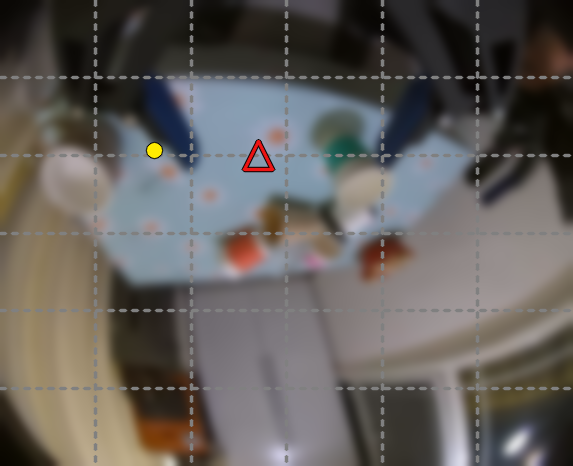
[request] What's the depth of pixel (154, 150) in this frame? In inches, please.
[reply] 8.7
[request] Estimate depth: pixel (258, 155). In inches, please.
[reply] 10.9
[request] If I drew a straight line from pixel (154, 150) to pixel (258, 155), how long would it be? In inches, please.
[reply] 5.4
